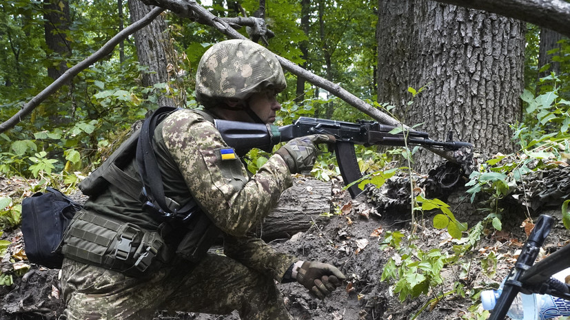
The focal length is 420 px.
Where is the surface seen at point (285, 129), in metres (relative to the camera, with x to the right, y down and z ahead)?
(0.00, -0.21, 2.91)

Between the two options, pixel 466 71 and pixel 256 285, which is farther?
pixel 466 71

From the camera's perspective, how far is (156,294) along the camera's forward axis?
8.46 ft

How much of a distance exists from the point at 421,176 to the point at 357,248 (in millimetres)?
857

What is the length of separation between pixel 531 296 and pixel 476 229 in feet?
3.66

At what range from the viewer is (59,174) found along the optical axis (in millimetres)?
5145

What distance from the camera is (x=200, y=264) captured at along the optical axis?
2.88 metres

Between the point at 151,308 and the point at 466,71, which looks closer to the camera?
the point at 151,308

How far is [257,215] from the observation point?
7.74ft

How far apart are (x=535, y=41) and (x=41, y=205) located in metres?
13.0

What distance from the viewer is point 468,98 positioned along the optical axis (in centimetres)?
382

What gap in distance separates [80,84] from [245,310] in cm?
449

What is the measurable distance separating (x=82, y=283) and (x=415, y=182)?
257cm

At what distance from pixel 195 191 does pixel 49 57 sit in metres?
4.97

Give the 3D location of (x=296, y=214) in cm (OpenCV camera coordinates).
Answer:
(11, 52, 403)

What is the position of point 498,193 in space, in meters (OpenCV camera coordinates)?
(1.49, 0.23, 2.93)

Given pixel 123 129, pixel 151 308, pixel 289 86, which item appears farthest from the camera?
pixel 289 86

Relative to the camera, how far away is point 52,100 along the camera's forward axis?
592 cm

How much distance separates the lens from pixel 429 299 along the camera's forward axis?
8.80 feet

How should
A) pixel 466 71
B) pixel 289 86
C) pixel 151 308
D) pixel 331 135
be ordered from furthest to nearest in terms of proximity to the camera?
pixel 289 86 > pixel 466 71 > pixel 331 135 > pixel 151 308

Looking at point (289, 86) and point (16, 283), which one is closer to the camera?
point (16, 283)

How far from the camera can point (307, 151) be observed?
2.67 m

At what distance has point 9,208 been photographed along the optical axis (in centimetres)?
429
